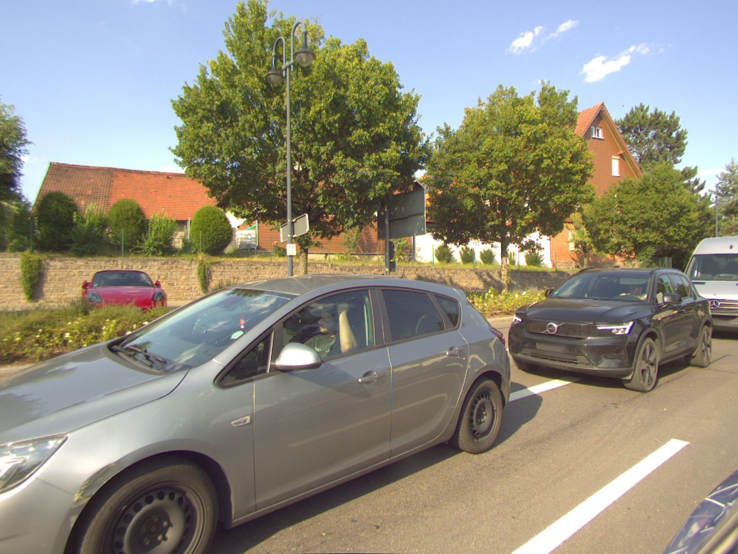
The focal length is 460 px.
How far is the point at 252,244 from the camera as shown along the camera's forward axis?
2561 centimetres

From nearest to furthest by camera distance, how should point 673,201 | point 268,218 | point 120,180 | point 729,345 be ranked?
1. point 729,345
2. point 268,218
3. point 673,201
4. point 120,180

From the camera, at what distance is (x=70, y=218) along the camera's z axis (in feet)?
65.0

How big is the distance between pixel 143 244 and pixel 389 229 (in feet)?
41.4

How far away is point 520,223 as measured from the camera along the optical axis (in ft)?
59.4

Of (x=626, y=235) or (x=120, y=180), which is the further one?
(x=120, y=180)

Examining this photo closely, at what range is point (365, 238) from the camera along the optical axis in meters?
28.5

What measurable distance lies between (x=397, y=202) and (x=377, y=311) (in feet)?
36.2

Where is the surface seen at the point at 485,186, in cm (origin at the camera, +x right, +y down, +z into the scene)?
(425, -317, 1684)

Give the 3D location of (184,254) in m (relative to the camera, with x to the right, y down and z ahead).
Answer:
(-9.07, -1.08, 22.19)

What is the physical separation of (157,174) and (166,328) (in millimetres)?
43498

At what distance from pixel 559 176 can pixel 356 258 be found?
13.5 metres

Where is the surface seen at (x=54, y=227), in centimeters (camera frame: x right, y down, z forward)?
(-1362, -204, 1932)

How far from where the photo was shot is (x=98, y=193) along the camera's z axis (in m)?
36.3

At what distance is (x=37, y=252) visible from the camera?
762 inches

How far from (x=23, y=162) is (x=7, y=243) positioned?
4557 mm

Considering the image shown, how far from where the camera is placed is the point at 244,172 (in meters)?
12.1

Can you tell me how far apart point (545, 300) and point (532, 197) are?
42.4 feet

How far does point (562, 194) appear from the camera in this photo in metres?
17.4

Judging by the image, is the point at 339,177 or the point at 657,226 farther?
the point at 657,226

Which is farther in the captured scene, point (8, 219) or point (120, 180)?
point (120, 180)

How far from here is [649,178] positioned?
2358 centimetres

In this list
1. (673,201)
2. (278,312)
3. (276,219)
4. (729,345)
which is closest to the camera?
(278,312)
